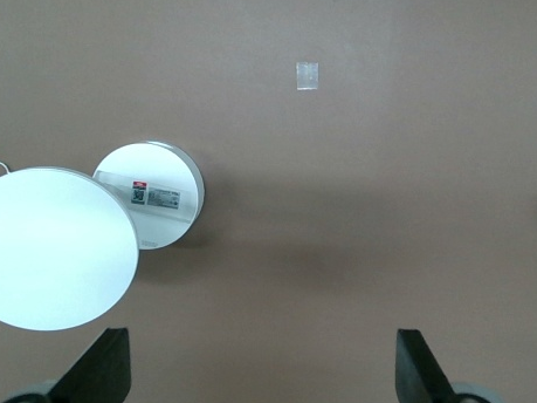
How far left or right of the fingertips is the white round stand at x=46, y=244 (centimetres)?
left by 15.6 cm

How far must you still advance to be level with the white round stand at x=46, y=244 (centimetres)?
about 14.0 cm

